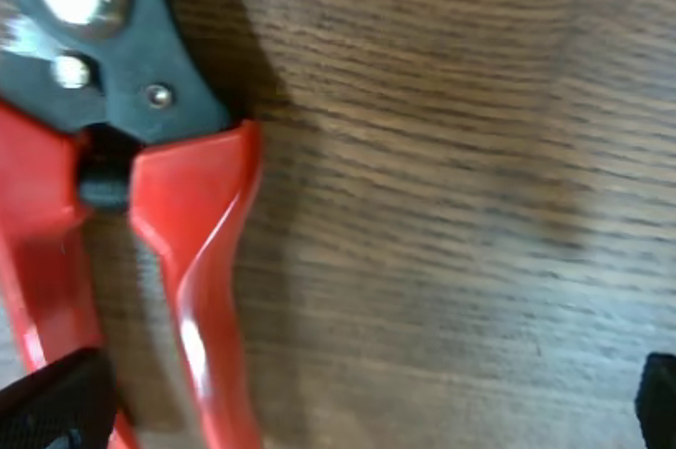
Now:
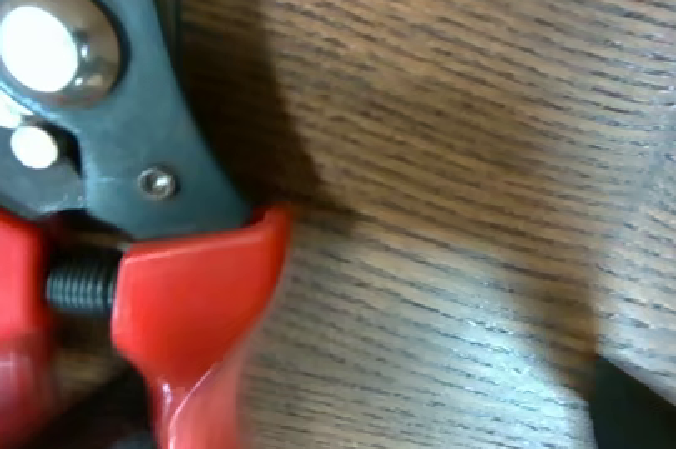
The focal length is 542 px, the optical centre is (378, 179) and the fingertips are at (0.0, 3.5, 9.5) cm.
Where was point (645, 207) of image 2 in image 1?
[563, 77]
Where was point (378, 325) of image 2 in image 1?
[360, 212]
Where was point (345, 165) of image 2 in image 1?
[310, 71]
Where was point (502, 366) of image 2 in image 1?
[472, 240]
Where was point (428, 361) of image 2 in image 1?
[409, 242]
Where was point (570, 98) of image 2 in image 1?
out of view
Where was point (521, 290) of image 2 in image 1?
[475, 166]
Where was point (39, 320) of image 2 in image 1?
[76, 210]
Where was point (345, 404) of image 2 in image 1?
[345, 291]
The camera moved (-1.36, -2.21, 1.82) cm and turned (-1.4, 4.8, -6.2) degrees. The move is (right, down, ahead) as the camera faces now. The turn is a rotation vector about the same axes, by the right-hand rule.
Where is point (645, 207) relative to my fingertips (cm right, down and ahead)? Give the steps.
In image 1: (563, 77)
Lens distortion: small
With the camera's turn undone = (563, 77) rotated by (1.4, -4.8, 6.2) degrees = (525, 84)
Shift in y = 84 − 207 = -123 px
Pixels from centre = 84 − 179 = -95 px
Depth = (focal length × move down − pixels from centre × move ahead) ÷ shift = (542 × (-2.21) − (-95) × 1.82) ÷ (-123) = (-1197.82 − (-172.9)) ÷ (-123) = -1024.92 ÷ (-123) = 8.3 cm
Right of the camera = (x − centre x) × depth ÷ focal length = (645 − 378) × 8.3 ÷ 542 = 4.1 cm
Down from the camera = (y − centre y) × depth ÷ focal length = (207 − 179) × 8.3 ÷ 542 = 0.4 cm
Offset = (right, down, depth) − fingertips = (4.1, 0.4, 8.3) − (0.0, 3.5, 9.5) = (4.1, -3.1, -1.2) cm
Between the fingers? no
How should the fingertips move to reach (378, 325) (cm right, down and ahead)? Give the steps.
In image 1: (360, 212)
Lens distortion: small
With the camera's turn undone = (360, 212) rotated by (1.4, -4.8, 6.2) degrees = (312, 194)
Shift in y = 194 − 325 = -131 px
Pixels from centre = 194 − 179 = 15 px
Depth = (focal length × move down − pixels from centre × move ahead) ÷ shift = (542 × (-2.21) − 15 × 1.82) ÷ (-131) = (-1197.82 − 27.3) ÷ (-131) = -1225.12 ÷ (-131) = 9.4 cm
Right of the camera = (x − centre x) × depth ÷ focal length = (378 − 378) × 9.4 ÷ 542 = 0.0 cm
Down from the camera = (y − centre y) × depth ÷ focal length = (325 − 179) × 9.4 ÷ 542 = 2.5 cm
Offset = (right, down, depth) − fingertips = (0.0, 2.5, 9.4) − (0.0, 3.5, 9.5) = (0.0, -1.0, -0.1) cm
Between the fingers? yes
